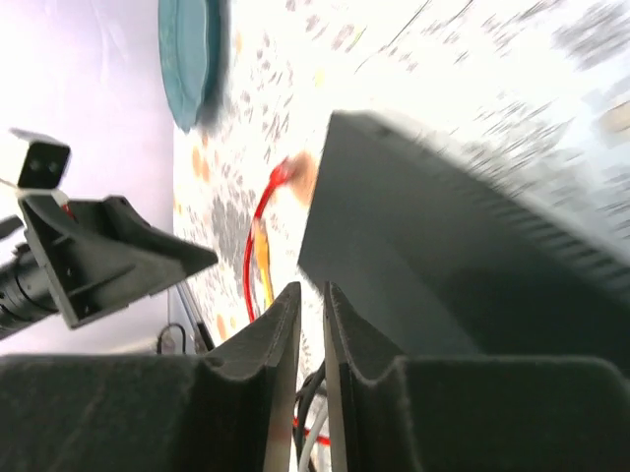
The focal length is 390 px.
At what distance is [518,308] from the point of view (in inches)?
4.79

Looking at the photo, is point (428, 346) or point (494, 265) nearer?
point (494, 265)

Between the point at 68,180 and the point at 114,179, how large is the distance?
64mm

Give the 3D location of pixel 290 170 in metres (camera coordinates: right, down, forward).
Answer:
(-0.018, -0.051, 0.284)

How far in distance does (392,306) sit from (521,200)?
0.07 metres

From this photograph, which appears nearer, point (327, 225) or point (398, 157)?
point (398, 157)

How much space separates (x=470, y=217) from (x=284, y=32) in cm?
20.9

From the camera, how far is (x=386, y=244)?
17.1 centimetres

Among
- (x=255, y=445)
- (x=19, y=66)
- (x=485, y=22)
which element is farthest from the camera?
(x=19, y=66)

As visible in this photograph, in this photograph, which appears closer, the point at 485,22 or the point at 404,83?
the point at 485,22

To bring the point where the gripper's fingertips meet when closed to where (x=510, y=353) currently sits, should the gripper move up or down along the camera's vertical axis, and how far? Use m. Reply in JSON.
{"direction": "down", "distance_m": 0.018}

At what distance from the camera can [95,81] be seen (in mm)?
528

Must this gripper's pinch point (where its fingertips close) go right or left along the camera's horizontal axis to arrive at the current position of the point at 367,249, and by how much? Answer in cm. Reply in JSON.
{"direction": "right", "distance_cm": 2.6}

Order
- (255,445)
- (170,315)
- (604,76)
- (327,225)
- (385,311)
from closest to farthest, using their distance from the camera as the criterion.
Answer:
(255,445) < (604,76) < (385,311) < (327,225) < (170,315)

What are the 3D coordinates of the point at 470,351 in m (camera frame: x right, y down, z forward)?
(0.056, 0.040, 0.140)

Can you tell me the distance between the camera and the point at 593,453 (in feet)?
0.10

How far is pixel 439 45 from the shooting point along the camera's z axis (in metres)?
0.16

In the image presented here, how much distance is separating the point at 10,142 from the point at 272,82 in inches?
8.02

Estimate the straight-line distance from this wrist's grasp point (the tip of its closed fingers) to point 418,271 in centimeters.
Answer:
4.4

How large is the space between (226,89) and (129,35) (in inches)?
9.89

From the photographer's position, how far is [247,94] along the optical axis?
0.34 meters

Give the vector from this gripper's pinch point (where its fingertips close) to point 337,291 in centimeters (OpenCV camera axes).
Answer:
(0.9, -0.2, -1.7)

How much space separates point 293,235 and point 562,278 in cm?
20.9

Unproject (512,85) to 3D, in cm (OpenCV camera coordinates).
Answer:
(7.2, -5.7, 13.9)

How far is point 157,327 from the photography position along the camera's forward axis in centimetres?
84.9

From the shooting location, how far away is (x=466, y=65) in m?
0.15

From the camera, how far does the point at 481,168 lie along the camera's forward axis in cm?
15.5
